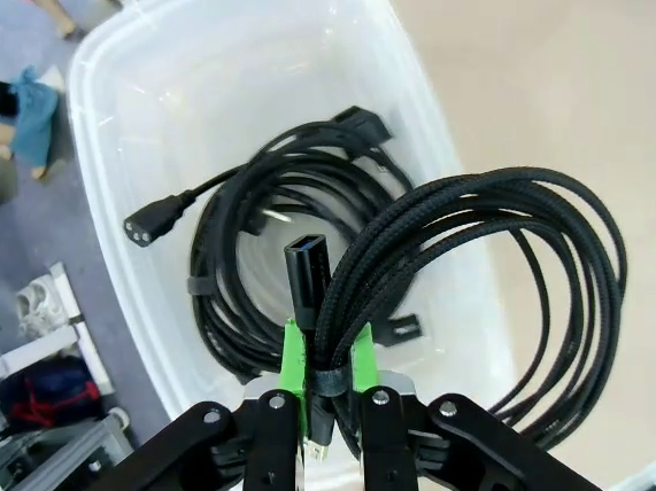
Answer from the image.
Can you tell how far the point at (x=114, y=352) is from the camera? A rough figure will do. Answer: 1.30 m.
What is the distance between the point at (x=371, y=293) and the point at (x=625, y=376), measured point to point? A rough figure will do. Answer: 0.36 m.
Which lies at a shorter distance from the camera: the point at (x=625, y=376) or the point at (x=262, y=342)? Answer: The point at (x=262, y=342).
Measure the straight-line distance from the point at (x=262, y=342) to the point at (x=352, y=303). A rough figure will do. Answer: 0.15 m.
Kindly provide the distance between the point at (x=114, y=352) and the point at (x=427, y=304). A rough figure will do. Answer: 1.32 m.
Guess how far the point at (x=371, y=293) is from the lens. A rough figure will do. Answer: 0.14 m.
Estimate depth: the point at (x=352, y=303). A rough figure will do. Answer: 0.14 m.
